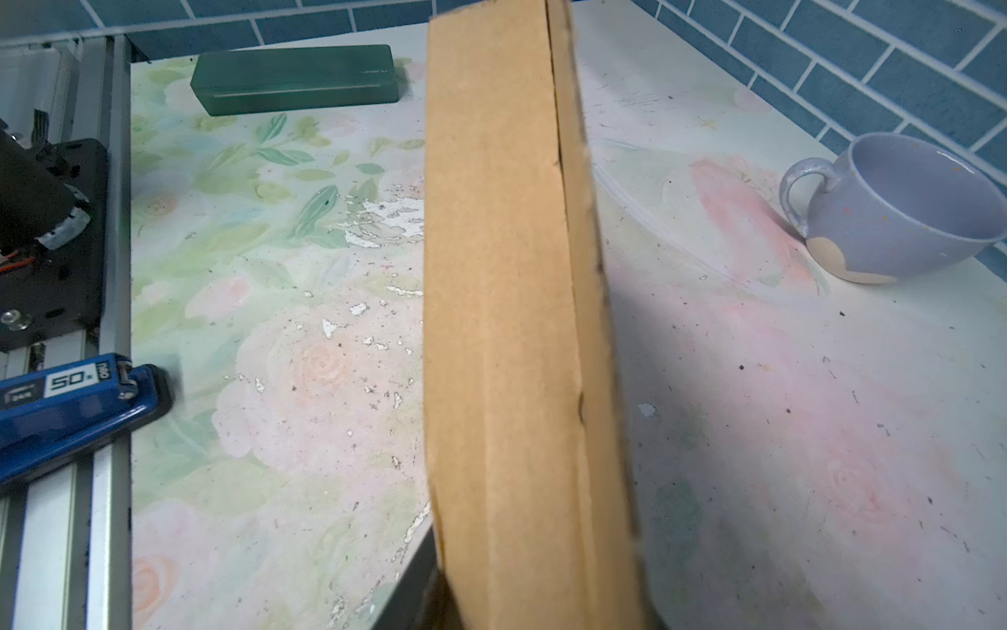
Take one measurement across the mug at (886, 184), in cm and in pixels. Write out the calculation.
Real size ≈ 12.0 cm
Edges: (865, 134), (924, 274)
Size in pixels = sqrt((924 - 865)^2 + (274 - 134)^2) = 152 px
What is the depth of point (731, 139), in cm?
42.5
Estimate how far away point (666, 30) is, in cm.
55.8
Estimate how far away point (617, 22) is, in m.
0.557
